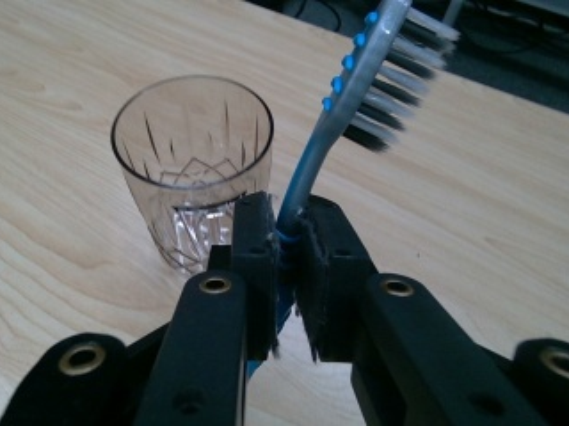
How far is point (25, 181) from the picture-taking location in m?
0.277

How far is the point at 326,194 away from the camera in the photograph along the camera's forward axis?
0.954 ft

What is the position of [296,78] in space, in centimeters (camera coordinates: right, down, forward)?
(1.0, -12.8, 37.0)

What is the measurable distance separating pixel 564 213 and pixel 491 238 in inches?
2.56

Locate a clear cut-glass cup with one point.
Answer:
(192, 160)

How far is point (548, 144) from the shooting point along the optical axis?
338 millimetres

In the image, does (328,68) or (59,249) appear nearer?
(59,249)

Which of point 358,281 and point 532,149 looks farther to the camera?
point 532,149

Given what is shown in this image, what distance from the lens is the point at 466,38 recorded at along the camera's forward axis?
1630 mm

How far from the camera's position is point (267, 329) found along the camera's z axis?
3.20 inches

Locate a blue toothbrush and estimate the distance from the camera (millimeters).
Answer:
(338, 98), 85 millimeters

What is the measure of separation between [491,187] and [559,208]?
0.047 meters

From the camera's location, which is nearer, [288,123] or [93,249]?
[93,249]

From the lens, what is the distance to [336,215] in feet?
0.307

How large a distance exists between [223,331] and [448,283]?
22.8 centimetres

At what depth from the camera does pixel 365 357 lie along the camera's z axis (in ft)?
0.251

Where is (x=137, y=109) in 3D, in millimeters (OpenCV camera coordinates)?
(-73, -52, 187)

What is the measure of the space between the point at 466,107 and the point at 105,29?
373mm

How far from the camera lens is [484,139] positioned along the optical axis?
337 mm
